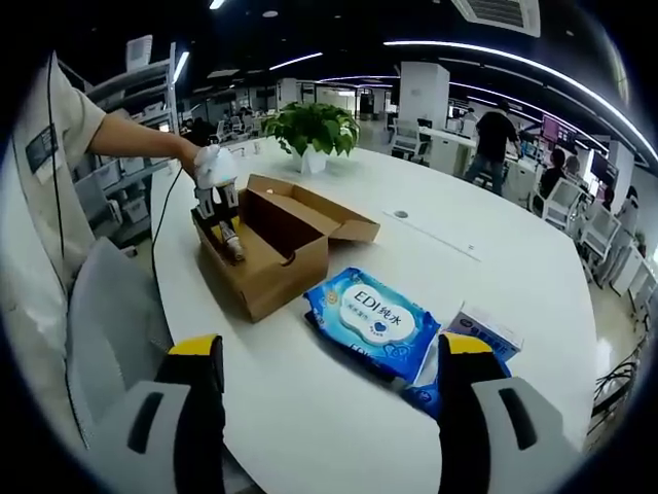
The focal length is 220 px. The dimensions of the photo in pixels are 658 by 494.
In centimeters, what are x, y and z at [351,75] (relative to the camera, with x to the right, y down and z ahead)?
(63.0, -496.7, 500.0)

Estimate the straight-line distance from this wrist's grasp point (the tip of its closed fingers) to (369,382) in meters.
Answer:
0.161

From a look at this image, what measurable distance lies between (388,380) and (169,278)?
1.465 feet

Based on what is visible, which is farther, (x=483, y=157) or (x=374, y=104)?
(x=374, y=104)

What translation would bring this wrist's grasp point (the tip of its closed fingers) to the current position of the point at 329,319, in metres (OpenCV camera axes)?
(-0.012, 0.045, 0.145)

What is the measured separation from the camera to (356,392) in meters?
0.218

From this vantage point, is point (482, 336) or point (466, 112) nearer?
point (482, 336)

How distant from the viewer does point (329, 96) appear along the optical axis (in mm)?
5528

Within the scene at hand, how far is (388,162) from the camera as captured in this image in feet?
3.328

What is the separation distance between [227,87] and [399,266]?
22.939 ft

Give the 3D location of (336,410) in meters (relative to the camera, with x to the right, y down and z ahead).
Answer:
(0.008, 0.196, 0.199)

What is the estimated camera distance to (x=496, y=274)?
14.71 inches

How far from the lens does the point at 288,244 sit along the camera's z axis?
16.59 inches

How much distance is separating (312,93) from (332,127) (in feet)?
20.912

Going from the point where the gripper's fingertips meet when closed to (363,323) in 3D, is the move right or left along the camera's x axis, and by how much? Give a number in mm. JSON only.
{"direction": "right", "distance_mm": 31}

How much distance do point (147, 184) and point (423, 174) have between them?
3.126m

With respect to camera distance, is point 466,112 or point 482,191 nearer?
point 482,191

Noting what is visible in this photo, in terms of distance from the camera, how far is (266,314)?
307 mm

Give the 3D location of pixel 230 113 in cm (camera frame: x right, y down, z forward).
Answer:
(-291.9, -381.6, 507.5)

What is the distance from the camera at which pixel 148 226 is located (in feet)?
5.767

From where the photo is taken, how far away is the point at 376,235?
489 millimetres

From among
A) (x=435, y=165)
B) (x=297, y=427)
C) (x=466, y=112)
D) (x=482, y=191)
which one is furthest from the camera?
(x=466, y=112)

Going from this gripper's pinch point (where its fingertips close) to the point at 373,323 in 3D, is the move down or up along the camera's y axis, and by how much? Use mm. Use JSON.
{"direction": "down", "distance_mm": 47}

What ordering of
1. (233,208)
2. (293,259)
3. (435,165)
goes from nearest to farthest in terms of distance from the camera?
(293,259) → (233,208) → (435,165)

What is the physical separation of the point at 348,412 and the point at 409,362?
94 mm

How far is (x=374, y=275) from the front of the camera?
15.23 inches

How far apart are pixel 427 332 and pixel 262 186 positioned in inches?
19.43
